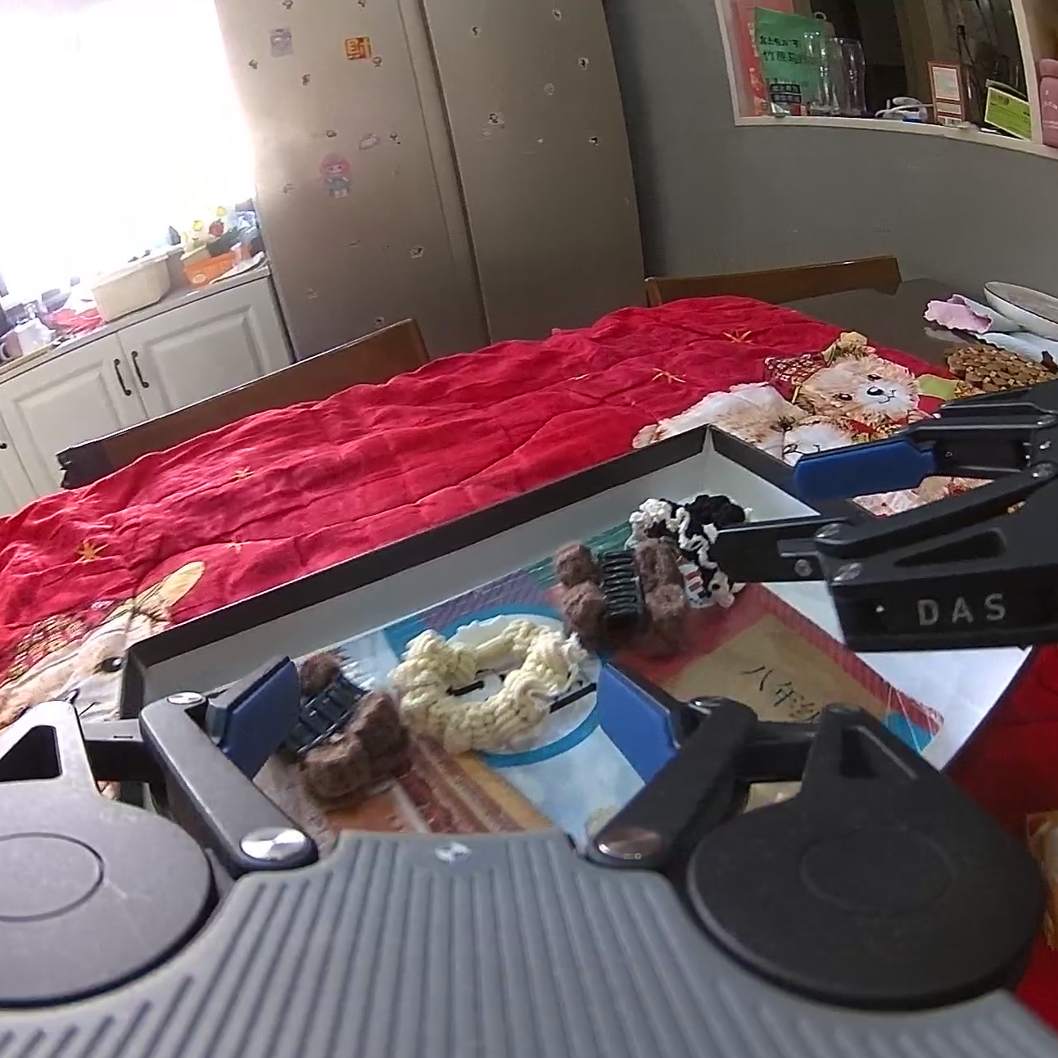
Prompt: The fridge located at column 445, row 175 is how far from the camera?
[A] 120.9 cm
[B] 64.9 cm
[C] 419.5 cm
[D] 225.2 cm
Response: [A] 120.9 cm

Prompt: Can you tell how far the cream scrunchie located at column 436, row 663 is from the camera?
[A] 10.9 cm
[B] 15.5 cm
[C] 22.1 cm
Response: [C] 22.1 cm

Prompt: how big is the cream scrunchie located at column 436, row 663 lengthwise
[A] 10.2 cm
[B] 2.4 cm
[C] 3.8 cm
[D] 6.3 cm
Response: [D] 6.3 cm

